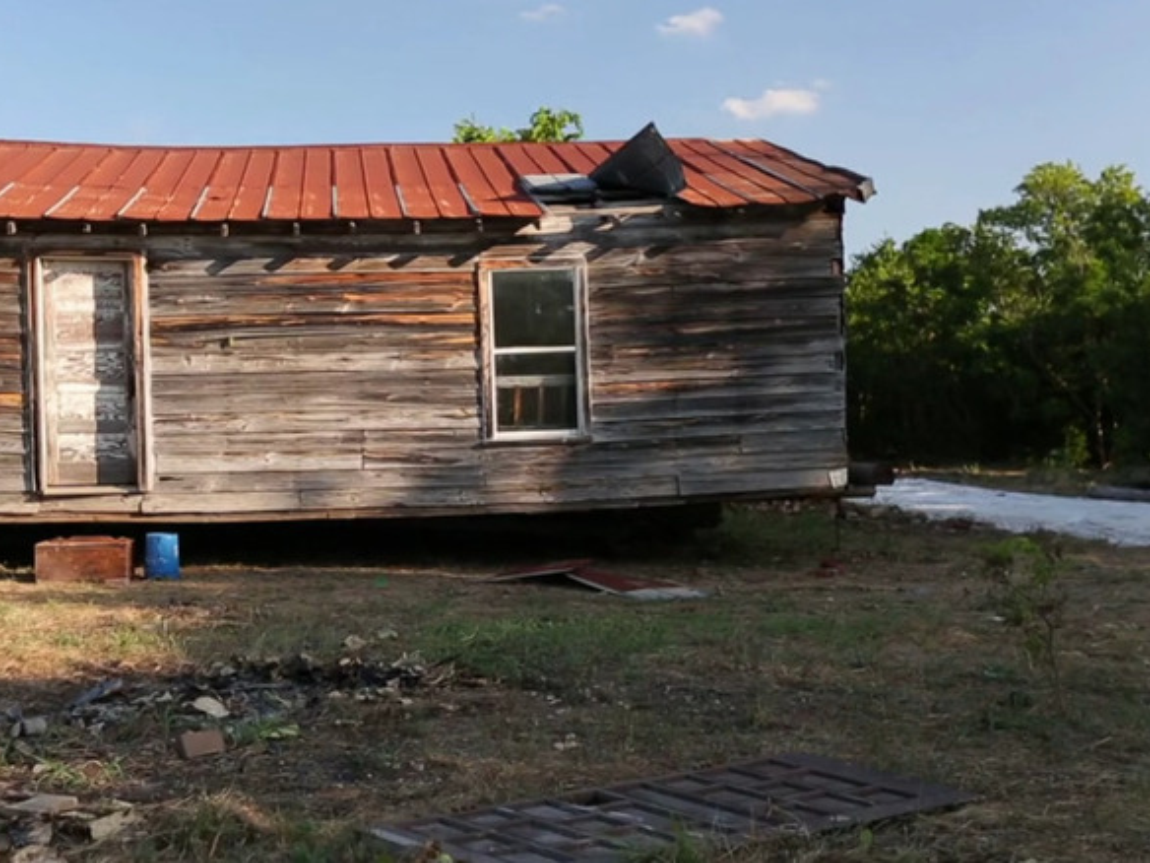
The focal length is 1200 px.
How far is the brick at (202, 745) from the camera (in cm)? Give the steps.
Edges: (178, 746), (225, 739)
Physical size ≈ 19.0 cm
Size in pixels = √((225 - 178)² + (746 - 739)²) = 48 px
Distance = focal length × physical size / size in pixels = 1200 × 19.0 / 48 = 475.0 cm
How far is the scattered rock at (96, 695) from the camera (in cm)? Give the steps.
Edges: (70, 707), (123, 679)
Physical size ≈ 28.1 cm
Size in pixels = √((123 - 70)² + (707 - 679)²) = 60 px
Distance = focal length × physical size / size in pixels = 1200 × 28.1 / 60 = 562.0 cm
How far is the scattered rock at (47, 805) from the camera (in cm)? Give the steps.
Edges: (8, 804), (80, 804)
Physical size ≈ 24.3 cm
Size in pixels = 80 - 8 = 72 px
Distance = focal length × physical size / size in pixels = 1200 × 24.3 / 72 = 405.0 cm
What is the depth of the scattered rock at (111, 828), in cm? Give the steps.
Edges: (89, 835), (139, 816)
Physical size ≈ 17.6 cm
Size in pixels = √((139 - 89)² + (835 - 816)²) = 53 px
Distance = focal length × physical size / size in pixels = 1200 × 17.6 / 53 = 398.5 cm
